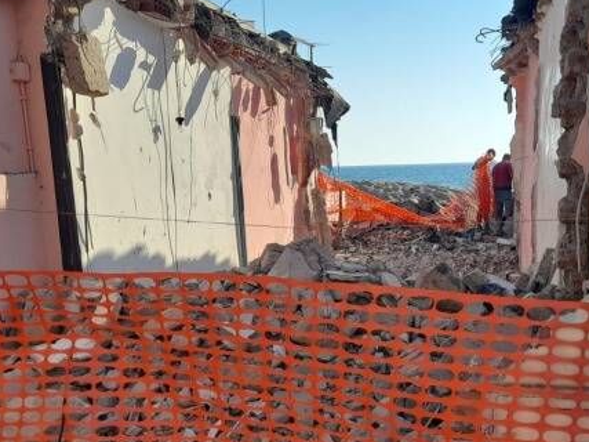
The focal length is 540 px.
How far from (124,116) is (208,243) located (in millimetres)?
2811

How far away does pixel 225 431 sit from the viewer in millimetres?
3094

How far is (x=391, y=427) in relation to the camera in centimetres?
268

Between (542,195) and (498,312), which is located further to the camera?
(542,195)

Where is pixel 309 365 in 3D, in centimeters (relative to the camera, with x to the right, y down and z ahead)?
(7, 67, 252)

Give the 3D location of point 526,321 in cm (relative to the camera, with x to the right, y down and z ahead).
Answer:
(90, 39, 212)

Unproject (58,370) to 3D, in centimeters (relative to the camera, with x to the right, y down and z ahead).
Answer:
(-171, 108, 389)

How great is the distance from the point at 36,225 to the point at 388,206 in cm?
1335

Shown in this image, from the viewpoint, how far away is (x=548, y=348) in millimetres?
2407

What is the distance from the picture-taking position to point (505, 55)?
9.56 metres

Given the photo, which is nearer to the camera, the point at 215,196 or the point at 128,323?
the point at 128,323

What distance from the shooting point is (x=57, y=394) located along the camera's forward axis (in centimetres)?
282

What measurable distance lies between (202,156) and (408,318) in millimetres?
5357

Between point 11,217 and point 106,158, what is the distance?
49.9 inches

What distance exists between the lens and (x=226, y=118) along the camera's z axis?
31.7ft

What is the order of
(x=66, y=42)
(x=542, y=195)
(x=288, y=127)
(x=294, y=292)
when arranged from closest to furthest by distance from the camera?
(x=294, y=292), (x=66, y=42), (x=542, y=195), (x=288, y=127)

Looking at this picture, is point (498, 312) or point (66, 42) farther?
point (66, 42)

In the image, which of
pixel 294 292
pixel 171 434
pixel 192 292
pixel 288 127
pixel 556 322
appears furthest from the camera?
pixel 288 127

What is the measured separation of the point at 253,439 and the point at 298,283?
1199 mm

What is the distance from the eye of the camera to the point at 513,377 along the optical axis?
8.10 ft

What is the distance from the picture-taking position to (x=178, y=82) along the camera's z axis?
25.5 ft

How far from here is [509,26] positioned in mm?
8316

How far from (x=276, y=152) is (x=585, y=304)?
10621 millimetres
